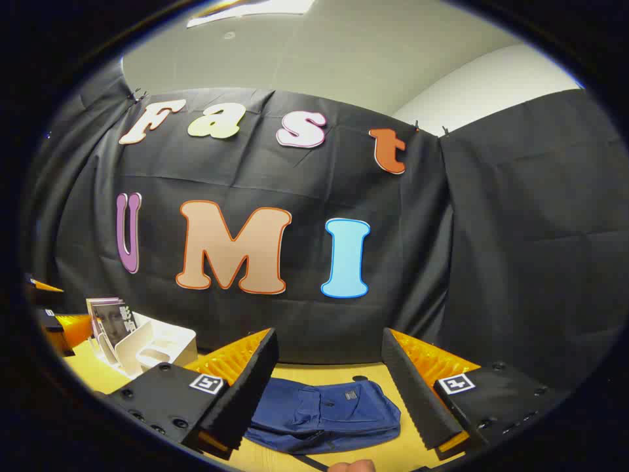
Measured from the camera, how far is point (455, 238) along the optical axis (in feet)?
2.518

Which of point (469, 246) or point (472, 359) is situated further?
point (469, 246)

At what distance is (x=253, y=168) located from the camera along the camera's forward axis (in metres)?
0.674

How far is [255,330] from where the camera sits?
61.7 centimetres

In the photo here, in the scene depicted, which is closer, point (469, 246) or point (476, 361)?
point (476, 361)

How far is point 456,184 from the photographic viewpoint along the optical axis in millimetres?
839

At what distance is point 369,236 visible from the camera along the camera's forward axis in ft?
2.373

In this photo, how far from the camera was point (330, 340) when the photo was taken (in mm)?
638

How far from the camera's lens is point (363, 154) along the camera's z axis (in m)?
0.818

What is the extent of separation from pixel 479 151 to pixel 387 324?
1.017 metres

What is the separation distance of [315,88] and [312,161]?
161.9 cm

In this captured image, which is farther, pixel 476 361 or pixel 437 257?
pixel 437 257

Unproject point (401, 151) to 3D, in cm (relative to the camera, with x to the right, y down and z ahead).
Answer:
(42.8, -49.1, 91.2)

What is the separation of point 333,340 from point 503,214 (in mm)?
848

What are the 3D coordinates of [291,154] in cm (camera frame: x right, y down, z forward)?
(-9.3, -34.5, 72.4)

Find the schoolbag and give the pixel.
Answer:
(329,413)

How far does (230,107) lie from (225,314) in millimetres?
944

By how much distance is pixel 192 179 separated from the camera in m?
0.617
